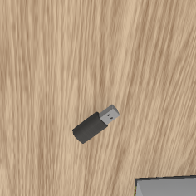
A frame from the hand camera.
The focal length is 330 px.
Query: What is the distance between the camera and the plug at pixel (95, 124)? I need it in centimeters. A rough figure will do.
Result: Depth: 24cm.
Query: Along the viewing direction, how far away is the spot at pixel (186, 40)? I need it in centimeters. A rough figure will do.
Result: I'd estimate 23cm.
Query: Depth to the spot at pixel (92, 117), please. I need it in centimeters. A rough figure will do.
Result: I'd say 25cm.
